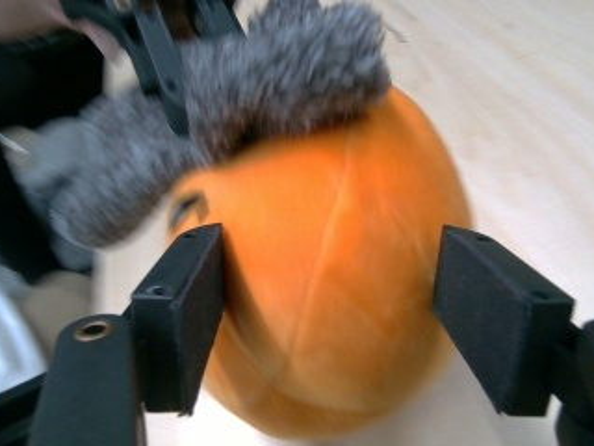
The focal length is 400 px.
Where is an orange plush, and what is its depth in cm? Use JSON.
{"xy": [333, 201], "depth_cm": 9.2}
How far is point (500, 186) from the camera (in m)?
0.229
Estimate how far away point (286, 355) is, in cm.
9.0
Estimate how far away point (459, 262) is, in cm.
8.9
